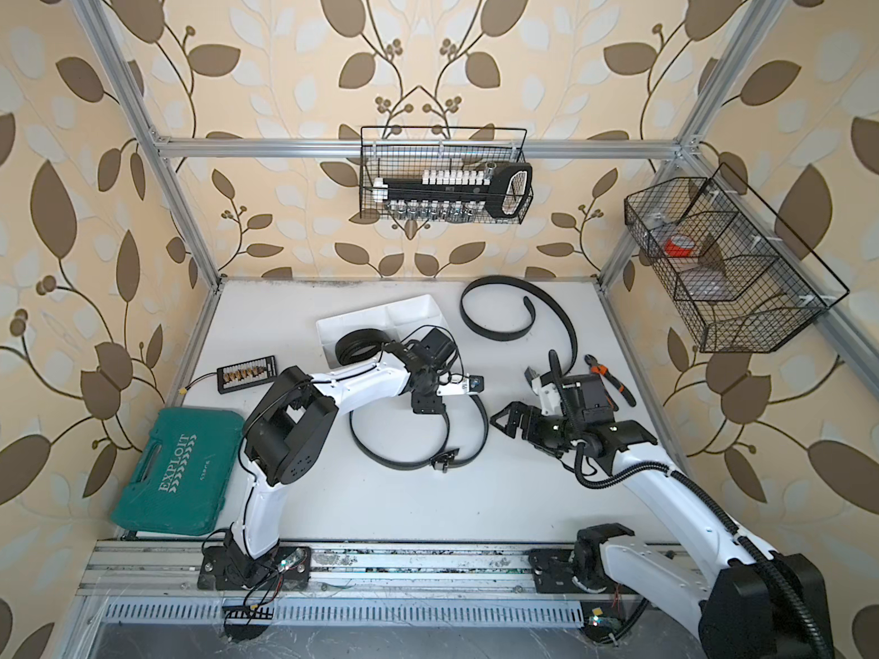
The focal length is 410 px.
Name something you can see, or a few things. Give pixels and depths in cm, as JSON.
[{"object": "black bit holder box", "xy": [261, 371], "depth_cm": 101.5}, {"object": "green plastic tool case", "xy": [185, 492], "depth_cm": 80.3}]
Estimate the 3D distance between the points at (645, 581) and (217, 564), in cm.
69.4
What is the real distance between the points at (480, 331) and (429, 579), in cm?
58.7
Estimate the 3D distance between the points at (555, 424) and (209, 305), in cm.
100.2
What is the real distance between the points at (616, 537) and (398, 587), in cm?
38.5
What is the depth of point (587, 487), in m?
0.556
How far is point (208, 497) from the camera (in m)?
0.816
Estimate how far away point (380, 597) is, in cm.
73.2
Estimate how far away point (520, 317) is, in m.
1.142
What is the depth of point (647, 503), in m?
0.538
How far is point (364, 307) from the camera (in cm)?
107.1
